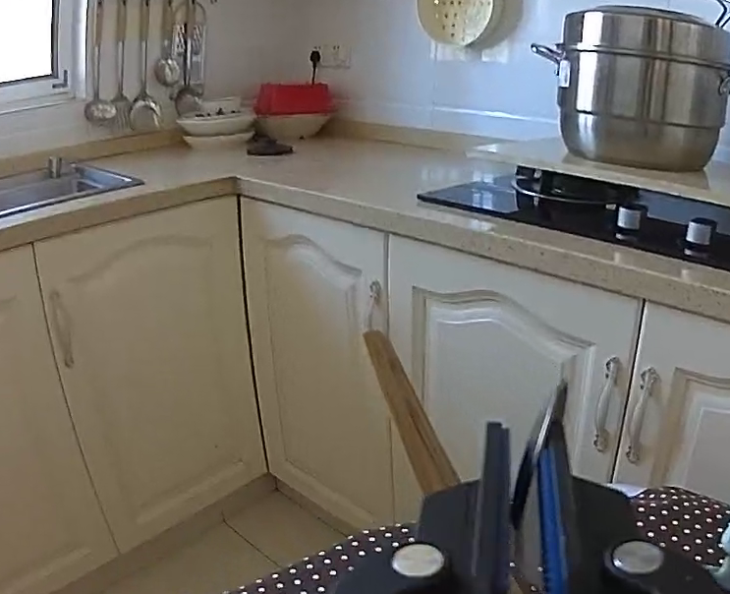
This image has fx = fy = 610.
From where the picture was taken, point (561,185) is about 94.1 cm away.
A straight line from point (23,387) to point (561,185) would be 100.0 cm long.
The range from the camera to point (488,280) is 82.1 cm.
From the viewpoint of this photo, point (295,93) is 166.0 cm away.
In this image, the depth of point (492,492) is roughly 9.7 cm.
